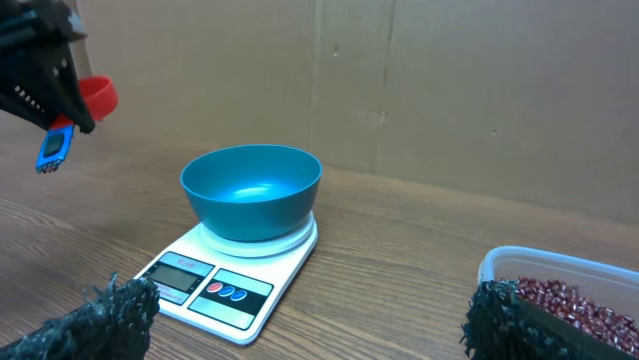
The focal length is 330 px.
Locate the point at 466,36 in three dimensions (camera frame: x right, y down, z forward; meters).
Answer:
(0.236, -0.224, 0.508)

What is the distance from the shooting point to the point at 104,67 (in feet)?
2.778

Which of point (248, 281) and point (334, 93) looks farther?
point (334, 93)

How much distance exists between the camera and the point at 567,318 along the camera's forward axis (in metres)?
0.265

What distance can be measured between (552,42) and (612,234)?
29.7 cm

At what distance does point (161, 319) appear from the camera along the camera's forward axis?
31.5 centimetres

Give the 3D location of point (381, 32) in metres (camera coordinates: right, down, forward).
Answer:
(0.111, -0.250, 0.554)

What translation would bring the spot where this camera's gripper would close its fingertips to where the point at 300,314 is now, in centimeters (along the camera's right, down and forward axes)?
(-1.7, 10.2, 23.2)

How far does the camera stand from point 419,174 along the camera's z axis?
0.619 metres

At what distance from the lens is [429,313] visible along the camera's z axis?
33.2cm

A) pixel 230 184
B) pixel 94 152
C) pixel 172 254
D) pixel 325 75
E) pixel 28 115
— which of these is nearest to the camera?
pixel 28 115

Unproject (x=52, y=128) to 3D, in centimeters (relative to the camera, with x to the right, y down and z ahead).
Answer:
(-23.5, -4.4, 28.5)

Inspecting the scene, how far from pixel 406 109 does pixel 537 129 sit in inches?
8.23

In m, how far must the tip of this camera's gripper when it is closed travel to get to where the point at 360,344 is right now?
0.237

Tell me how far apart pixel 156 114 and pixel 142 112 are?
50mm

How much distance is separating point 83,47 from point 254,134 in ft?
1.796

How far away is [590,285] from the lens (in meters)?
0.294

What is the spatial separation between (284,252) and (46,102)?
27.1 centimetres

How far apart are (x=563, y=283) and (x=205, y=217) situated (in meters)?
0.357

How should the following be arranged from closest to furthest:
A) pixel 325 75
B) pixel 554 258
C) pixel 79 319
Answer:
1. pixel 79 319
2. pixel 554 258
3. pixel 325 75

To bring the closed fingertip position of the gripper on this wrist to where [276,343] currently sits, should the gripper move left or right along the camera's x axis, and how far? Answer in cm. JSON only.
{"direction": "left", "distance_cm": 3.7}

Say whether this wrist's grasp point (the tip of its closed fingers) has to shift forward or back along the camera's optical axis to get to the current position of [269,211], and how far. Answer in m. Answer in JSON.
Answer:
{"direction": "forward", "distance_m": 0.241}

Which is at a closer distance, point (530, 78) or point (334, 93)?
point (530, 78)

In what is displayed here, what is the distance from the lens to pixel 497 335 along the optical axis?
83mm

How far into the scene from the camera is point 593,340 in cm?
6.1

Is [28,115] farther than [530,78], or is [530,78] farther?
[530,78]

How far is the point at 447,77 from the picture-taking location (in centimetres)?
54.0
